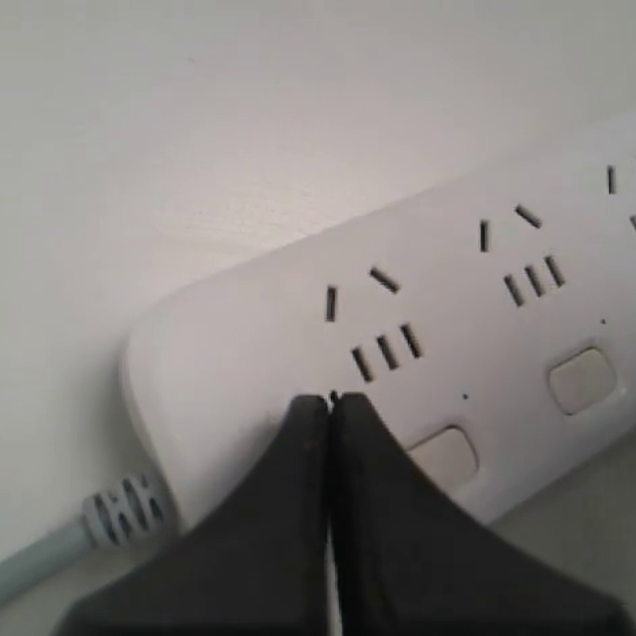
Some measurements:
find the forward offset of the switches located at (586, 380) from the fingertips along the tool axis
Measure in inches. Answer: 1.6
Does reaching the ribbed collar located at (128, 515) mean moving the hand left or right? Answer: left
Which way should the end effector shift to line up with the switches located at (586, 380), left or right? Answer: right
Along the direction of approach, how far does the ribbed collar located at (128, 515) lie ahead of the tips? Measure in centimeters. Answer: 0.7
